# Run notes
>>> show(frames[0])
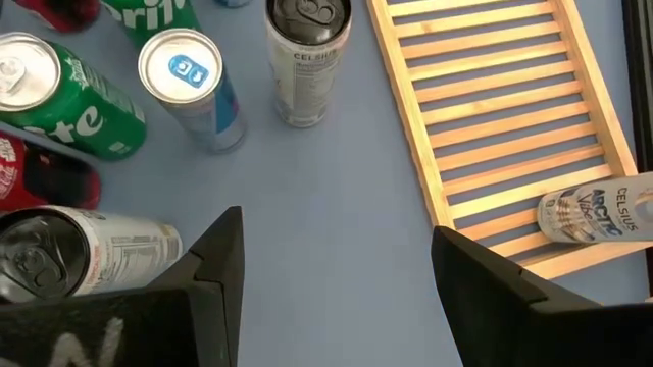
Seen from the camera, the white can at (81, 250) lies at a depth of 16.9 centimetres.
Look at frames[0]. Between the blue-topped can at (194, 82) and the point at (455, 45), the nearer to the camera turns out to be the blue-topped can at (194, 82).
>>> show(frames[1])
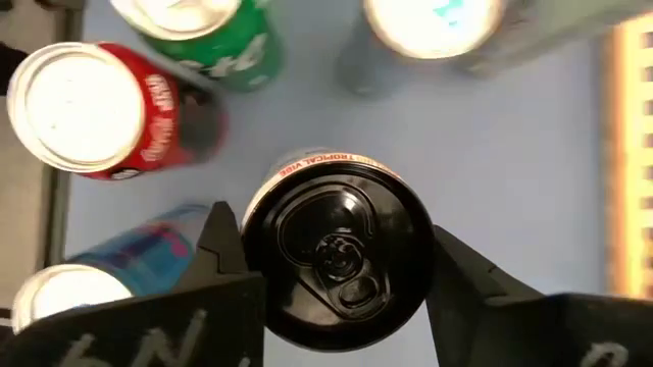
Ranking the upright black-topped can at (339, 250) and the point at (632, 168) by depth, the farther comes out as the point at (632, 168).
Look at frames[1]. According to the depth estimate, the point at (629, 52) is 25.0 centimetres from the camera.
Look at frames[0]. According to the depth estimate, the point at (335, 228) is 33.9 centimetres from the camera.
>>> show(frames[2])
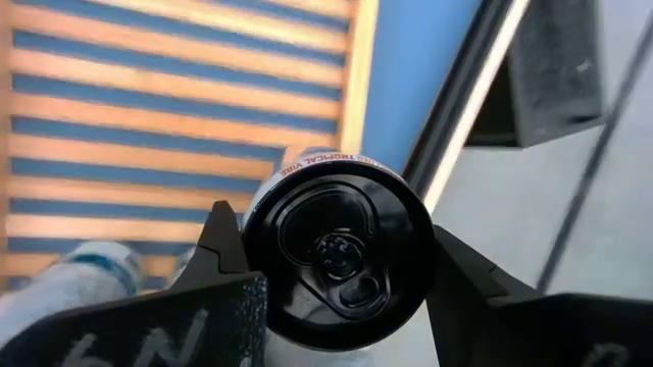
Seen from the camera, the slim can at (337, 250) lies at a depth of 9.4 centimetres.
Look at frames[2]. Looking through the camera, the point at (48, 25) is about 20.8 centimetres away.
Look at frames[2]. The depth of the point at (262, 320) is 7.4 centimetres.
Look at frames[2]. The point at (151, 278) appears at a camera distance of 24.3 centimetres.
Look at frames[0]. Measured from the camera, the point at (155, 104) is 33.5 centimetres away.
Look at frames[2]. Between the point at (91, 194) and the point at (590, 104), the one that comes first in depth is the point at (91, 194).
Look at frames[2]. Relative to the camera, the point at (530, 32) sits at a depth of 63.7 centimetres.
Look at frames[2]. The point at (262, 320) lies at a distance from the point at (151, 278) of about 20.9 centimetres.
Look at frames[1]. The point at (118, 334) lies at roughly 4.1 centimetres from the camera.
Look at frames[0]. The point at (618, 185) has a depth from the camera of 28.1 centimetres.
